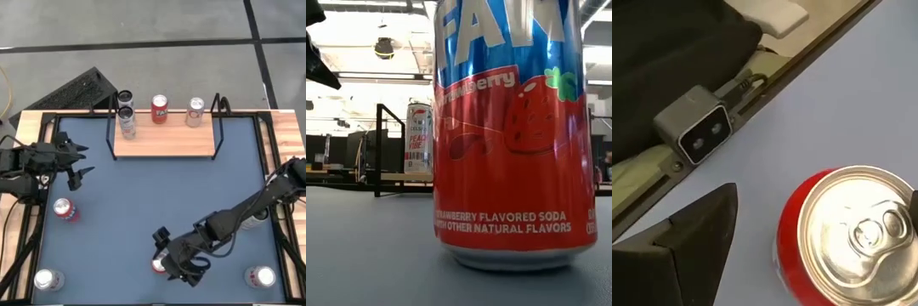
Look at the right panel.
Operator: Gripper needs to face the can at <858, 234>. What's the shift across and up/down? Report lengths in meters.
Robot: right by 0.009 m / down by 0.009 m
